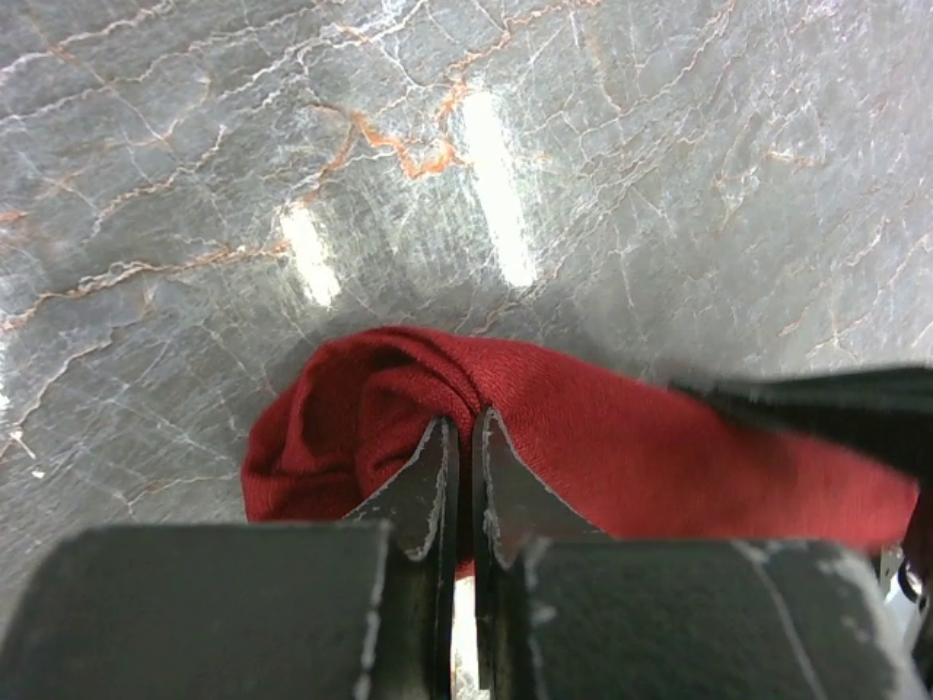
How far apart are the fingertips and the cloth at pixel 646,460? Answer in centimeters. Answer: 5.9
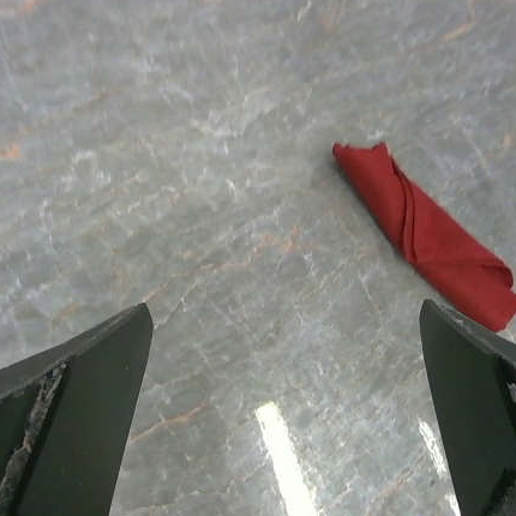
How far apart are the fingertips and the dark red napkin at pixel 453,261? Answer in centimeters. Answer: 36.1
